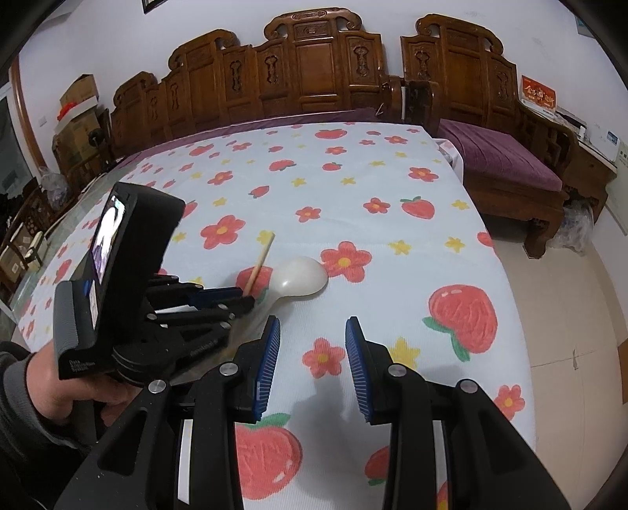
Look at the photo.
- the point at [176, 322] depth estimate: 5.5 inches
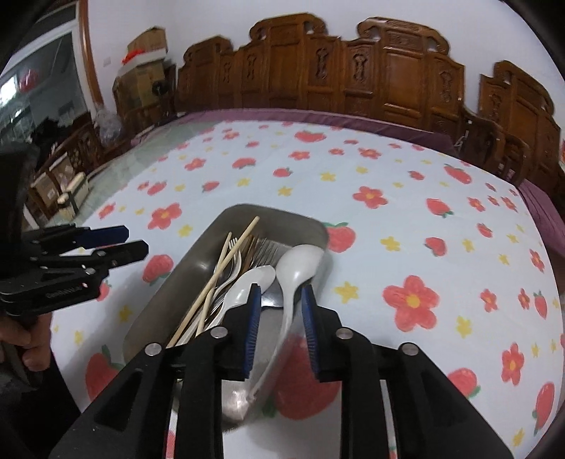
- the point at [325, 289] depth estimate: 8.7 inches
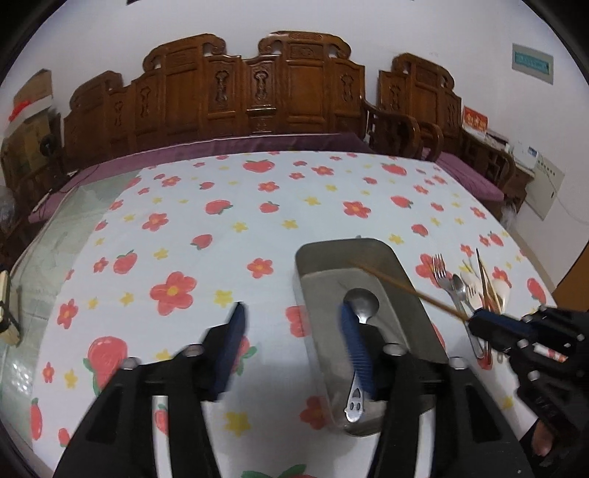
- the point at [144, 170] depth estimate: 22.0 inches
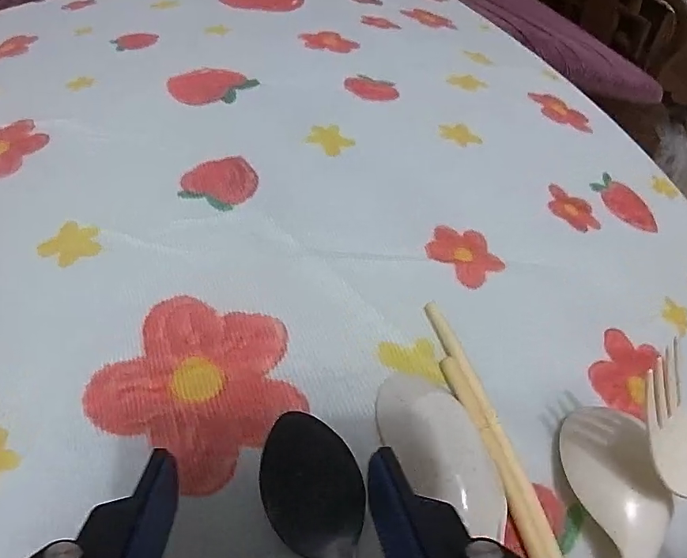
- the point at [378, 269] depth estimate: 7.6 inches
